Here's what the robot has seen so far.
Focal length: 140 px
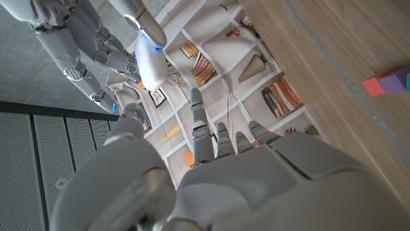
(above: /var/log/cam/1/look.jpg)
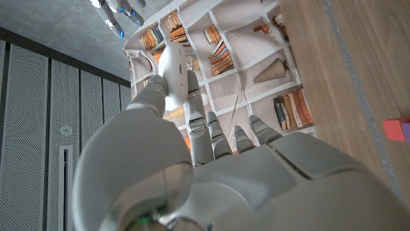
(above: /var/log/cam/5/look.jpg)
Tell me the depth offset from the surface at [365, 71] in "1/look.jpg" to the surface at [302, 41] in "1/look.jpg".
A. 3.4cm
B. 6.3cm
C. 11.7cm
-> C
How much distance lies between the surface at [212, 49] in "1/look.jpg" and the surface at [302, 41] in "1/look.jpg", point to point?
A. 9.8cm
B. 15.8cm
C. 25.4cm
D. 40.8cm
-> D
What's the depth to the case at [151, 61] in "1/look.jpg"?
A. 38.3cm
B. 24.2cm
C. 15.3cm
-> C
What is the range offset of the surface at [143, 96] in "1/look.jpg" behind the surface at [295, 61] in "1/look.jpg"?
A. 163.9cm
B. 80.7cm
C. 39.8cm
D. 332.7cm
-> C
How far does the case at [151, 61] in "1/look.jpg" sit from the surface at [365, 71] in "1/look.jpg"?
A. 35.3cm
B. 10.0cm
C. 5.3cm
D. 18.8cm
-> A
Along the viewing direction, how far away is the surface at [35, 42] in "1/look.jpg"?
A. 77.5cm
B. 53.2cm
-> A
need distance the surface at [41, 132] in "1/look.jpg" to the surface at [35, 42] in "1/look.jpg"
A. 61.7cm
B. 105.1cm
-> A
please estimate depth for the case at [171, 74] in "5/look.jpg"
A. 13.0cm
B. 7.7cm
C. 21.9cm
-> A
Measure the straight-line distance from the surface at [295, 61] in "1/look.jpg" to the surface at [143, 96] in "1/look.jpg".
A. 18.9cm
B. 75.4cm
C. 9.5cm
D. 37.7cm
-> B
